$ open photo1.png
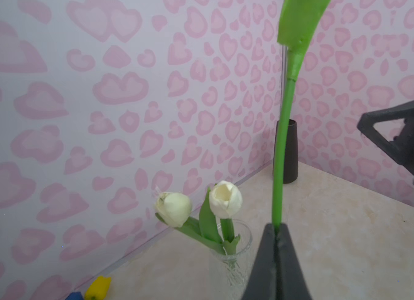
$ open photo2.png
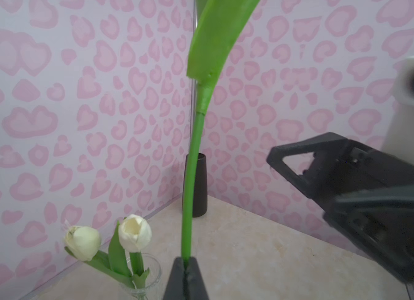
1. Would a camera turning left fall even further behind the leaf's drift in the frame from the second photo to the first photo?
Yes.
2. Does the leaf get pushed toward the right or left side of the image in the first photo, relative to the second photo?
Right.
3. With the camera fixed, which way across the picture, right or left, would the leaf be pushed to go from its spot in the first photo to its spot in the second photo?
Left.
